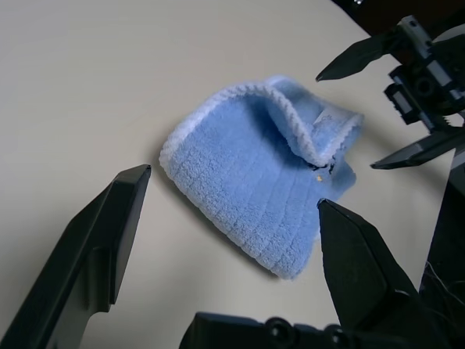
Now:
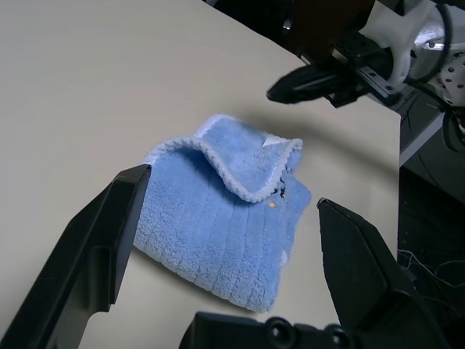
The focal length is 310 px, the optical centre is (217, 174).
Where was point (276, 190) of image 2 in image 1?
[326, 165]
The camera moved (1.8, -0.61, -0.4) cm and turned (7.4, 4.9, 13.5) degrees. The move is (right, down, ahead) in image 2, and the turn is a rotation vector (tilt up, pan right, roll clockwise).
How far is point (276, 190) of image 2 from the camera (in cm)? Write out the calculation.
In image 1: (326, 165)
Lens distortion: small
Corrected for the turn = (326, 165) rotated by (-7.4, -4.9, -13.5) degrees = (297, 183)
Disparity in x = 297 − 276 = 21 px
Pixels from centre = 297 − 217 = 80 px
Depth = (focal length × move right − pixels from centre × move ahead) / disparity = (310 × 1.8 − 80 × (-0.4)) / 21 = (558 − (-32)) / 21 = 590 / 21 = 28.1 cm
